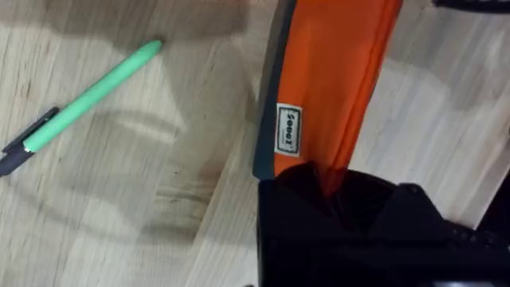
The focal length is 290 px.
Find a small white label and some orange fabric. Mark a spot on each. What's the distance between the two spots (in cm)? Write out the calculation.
Small white label: at (288, 143), depth ≈ 19.9 cm
Orange fabric: at (340, 28), depth ≈ 16.8 cm
Gap in the image plane ≈ 7.1 cm
Depth gap = 19.9 − 16.8 = 3.1 cm
Total distance = √(gap in the image plane² + depth gap²) = √(7.1² + 3.1²) = 7.7 cm
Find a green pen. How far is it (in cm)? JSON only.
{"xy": [57, 119], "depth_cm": 19.5}
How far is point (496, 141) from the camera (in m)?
0.350
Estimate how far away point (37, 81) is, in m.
0.191
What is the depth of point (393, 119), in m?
0.292
